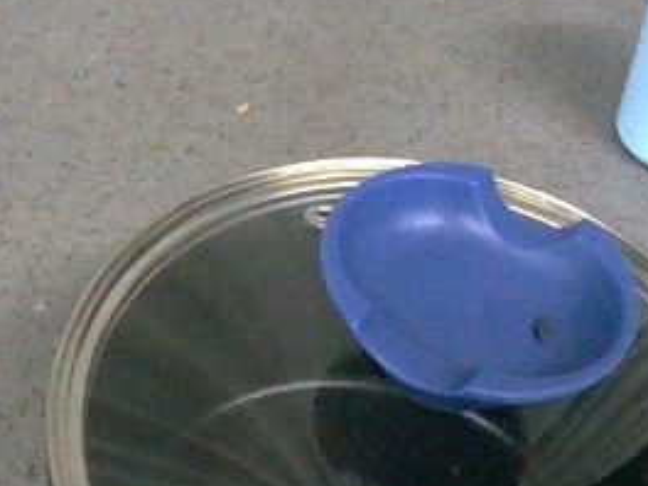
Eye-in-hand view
Comparing pixel (57, 219) with pixel (263, 192), the object at greater depth is pixel (57, 219).
Pixel (153, 168) appears at a camera distance of 40.3 cm.
Along the camera's viewing axis, pixel (13, 450) is 29.1 cm out.
The camera is separated from pixel (35, 35) by 46.4 cm.
Along the camera's viewing axis, pixel (516, 143) is 45.4 cm out.
Measured point to point, pixel (57, 219) and pixel (35, 35) are 12.9 cm apart.
The distance from pixel (504, 42) to pixel (153, 168) is 21.0 cm.
As far as I can tell, pixel (504, 42) is 52.1 cm from the camera.
